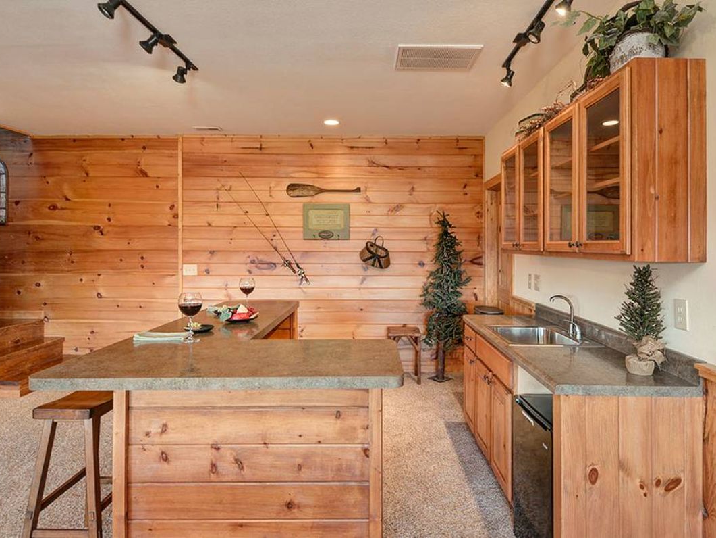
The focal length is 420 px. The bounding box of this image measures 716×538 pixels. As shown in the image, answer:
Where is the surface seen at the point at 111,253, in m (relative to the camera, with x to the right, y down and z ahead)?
(-2.76, -0.18, 4.76)

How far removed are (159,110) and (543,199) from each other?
338 centimetres

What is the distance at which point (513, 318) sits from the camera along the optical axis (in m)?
3.20

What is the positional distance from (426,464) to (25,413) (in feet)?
11.2

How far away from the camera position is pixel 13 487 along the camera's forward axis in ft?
8.38

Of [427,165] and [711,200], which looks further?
[427,165]

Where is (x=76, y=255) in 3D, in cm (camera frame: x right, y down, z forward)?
(-316, -16, 477)

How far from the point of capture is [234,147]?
4.70 m

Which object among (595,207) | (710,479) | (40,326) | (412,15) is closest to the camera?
(710,479)

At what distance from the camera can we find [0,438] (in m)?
3.18

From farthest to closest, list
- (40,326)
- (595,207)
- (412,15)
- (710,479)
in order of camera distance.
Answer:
(40,326), (412,15), (595,207), (710,479)

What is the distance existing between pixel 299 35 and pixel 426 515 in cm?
279

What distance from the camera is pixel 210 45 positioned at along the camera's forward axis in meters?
2.61

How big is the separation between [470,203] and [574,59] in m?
2.13

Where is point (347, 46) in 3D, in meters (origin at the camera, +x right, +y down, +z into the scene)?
(-0.07, -1.37, 2.61)

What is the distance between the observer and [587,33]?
241 cm

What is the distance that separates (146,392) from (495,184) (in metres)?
3.73

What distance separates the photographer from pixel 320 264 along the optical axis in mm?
4712

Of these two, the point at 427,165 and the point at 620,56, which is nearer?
the point at 620,56

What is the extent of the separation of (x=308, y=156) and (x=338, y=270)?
131cm

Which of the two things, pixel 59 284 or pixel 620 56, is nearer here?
pixel 620 56

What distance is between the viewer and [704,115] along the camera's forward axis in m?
1.60

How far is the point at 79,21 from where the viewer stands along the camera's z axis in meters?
2.35
